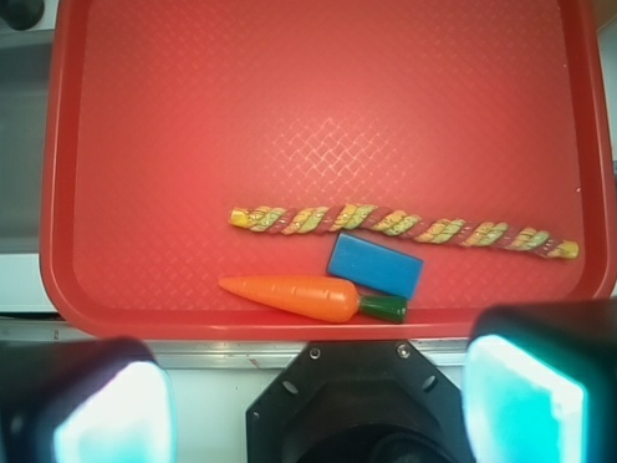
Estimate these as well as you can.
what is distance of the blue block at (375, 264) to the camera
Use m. 0.280
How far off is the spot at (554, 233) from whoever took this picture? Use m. 0.295
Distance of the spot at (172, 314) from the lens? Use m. 0.294
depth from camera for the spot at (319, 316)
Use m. 0.276
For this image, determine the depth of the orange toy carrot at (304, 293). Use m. 0.276
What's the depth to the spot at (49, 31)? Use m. 0.320
